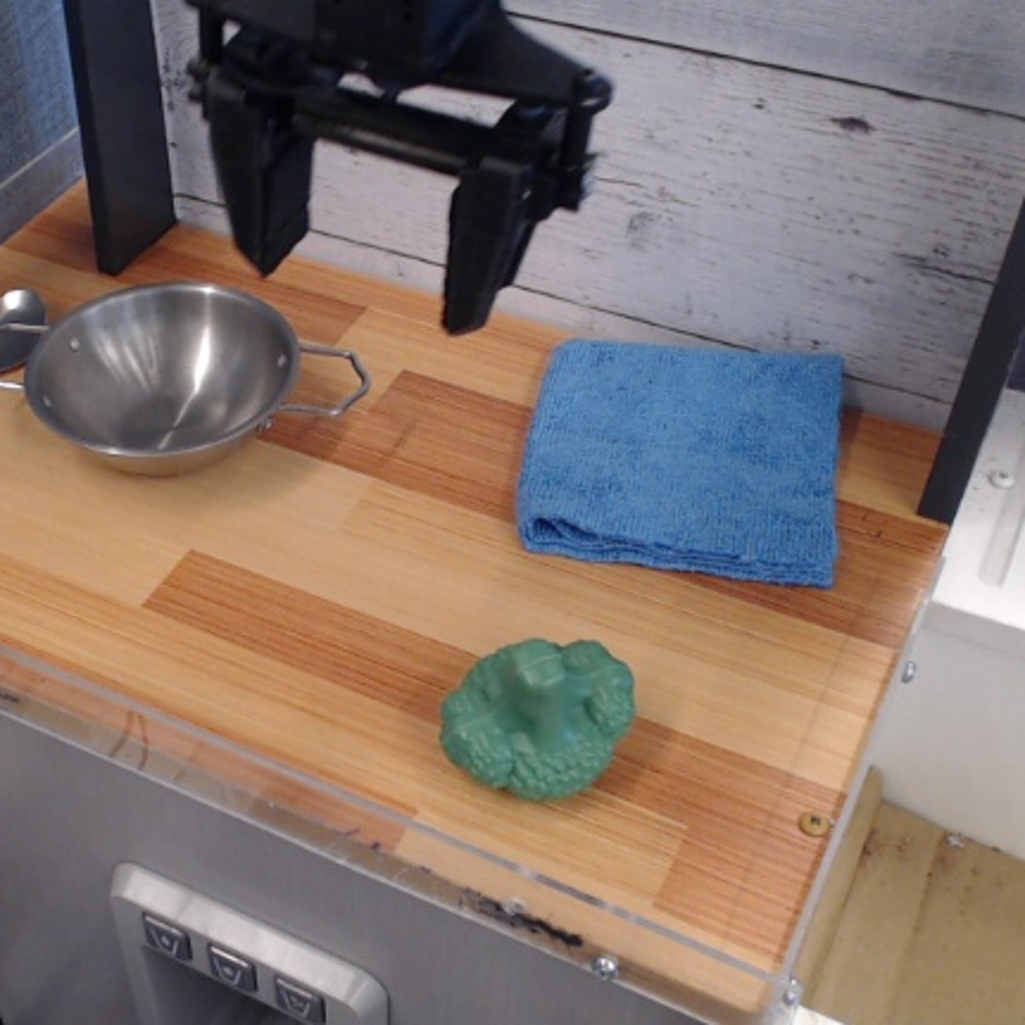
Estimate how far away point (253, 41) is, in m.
0.339
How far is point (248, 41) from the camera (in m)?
0.339
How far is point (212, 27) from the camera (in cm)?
33.7
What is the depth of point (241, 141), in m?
0.341
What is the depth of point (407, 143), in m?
0.332
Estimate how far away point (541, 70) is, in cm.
31.2
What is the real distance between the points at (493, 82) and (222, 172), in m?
0.075
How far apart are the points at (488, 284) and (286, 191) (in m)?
0.062
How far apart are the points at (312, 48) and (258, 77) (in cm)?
2.3
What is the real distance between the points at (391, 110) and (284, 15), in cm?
3.2
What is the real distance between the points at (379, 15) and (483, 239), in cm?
5.4
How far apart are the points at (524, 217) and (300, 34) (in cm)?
6.4
